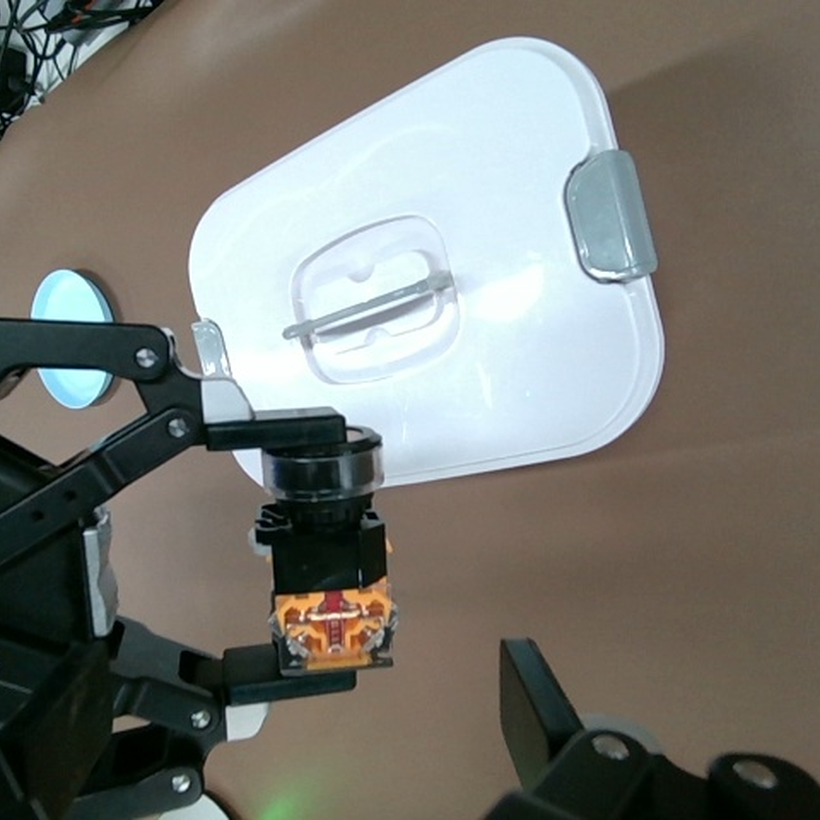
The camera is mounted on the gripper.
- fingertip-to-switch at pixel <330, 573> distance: 4 cm.
